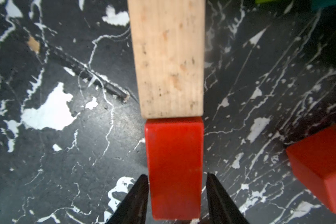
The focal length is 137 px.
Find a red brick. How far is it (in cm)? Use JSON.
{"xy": [174, 159], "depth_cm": 7.3}
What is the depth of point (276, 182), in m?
0.115
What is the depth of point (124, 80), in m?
0.089
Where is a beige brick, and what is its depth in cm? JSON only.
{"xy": [170, 49], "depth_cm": 6.1}
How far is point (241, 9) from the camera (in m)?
0.080
